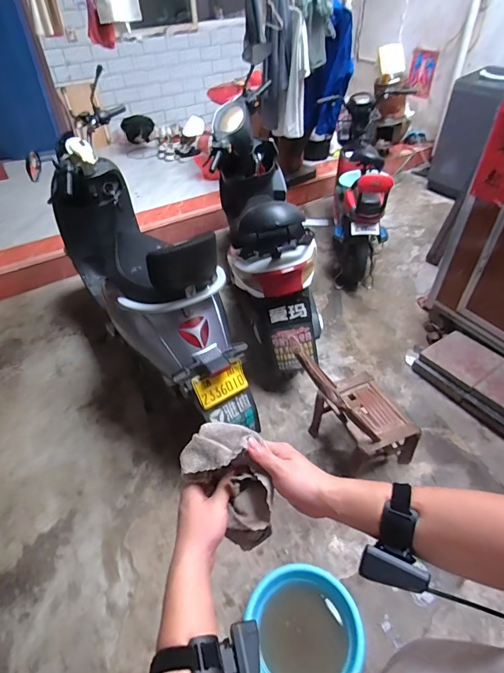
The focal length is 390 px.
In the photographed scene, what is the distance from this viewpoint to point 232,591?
1366 millimetres

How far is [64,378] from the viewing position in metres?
2.099

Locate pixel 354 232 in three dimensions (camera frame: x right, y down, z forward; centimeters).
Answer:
(59.5, -60.5, 225.0)

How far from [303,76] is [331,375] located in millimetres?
1832

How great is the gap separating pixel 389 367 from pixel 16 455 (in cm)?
189.4

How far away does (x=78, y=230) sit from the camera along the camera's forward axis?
2057 mm

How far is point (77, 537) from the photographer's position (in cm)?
152.0

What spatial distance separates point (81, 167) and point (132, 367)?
0.998 metres

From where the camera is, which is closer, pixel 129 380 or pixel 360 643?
pixel 360 643

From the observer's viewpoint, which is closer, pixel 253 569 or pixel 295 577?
pixel 295 577

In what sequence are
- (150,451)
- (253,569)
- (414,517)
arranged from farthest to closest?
(150,451) → (253,569) → (414,517)

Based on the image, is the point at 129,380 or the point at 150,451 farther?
the point at 129,380

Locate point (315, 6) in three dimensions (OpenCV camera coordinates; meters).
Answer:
(0.367, -1.901, 2.238)

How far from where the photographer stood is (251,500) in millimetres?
511

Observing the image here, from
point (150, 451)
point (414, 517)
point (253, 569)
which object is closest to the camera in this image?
point (414, 517)

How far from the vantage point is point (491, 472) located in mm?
1662

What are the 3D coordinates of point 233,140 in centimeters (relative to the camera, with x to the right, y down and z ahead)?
(-10.5, -108.9, 215.4)

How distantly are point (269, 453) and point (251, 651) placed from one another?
8.03 inches

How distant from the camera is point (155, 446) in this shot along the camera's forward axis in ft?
5.822

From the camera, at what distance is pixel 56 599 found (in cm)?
136.4

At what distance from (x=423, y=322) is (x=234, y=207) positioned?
1.380 meters

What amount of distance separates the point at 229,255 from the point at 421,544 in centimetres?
155.3

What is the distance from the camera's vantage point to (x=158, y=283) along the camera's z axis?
3.868 ft
